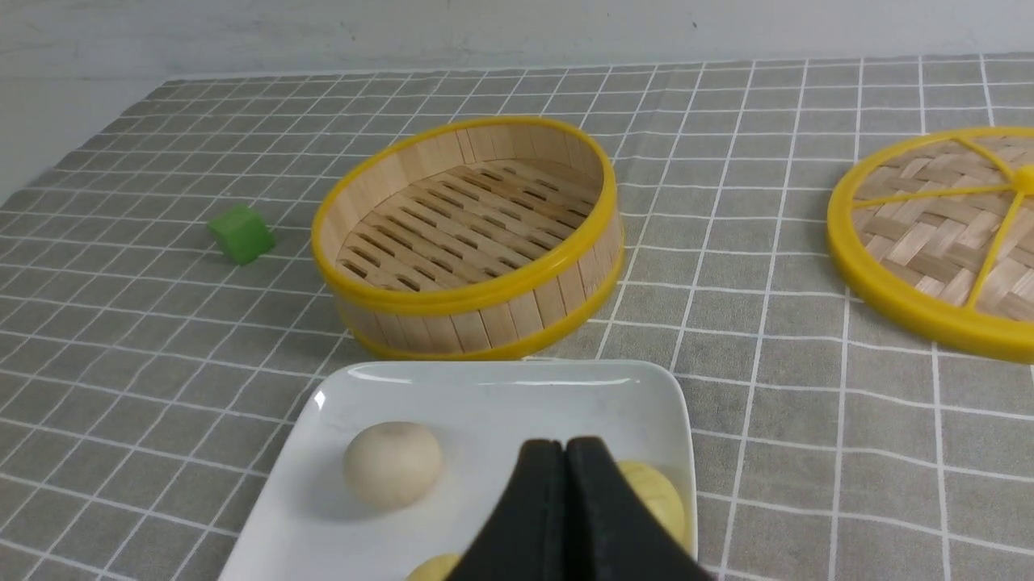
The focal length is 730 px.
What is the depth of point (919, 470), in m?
0.377
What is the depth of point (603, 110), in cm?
74.4
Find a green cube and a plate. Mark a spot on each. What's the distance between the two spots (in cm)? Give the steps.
Green cube: at (238, 228), depth ≈ 63.2 cm
Plate: at (489, 406), depth ≈ 45.7 cm
Offset in the image plane ≈ 26.0 cm
Depth offset = 63.2 - 45.7 = 17.5 cm
Total distance = sqrt(offset in the image plane^2 + depth offset^2) = sqrt(26.0^2 + 17.5^2) = 31.3 cm
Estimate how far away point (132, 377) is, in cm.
56.9
